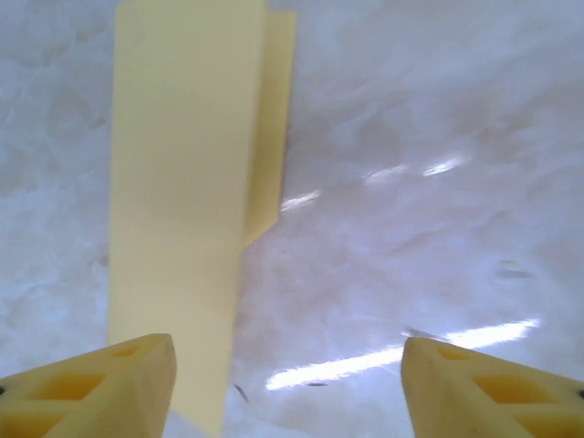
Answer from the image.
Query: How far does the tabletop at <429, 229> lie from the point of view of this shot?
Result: About 17.5 cm.
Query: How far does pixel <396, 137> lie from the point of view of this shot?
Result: About 17.2 cm.
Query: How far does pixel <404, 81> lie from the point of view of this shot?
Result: About 16.9 cm.
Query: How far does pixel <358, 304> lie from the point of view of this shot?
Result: About 18.5 cm.
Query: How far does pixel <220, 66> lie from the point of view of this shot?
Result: About 17.9 cm.
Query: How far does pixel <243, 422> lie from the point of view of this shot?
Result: About 20.2 cm.
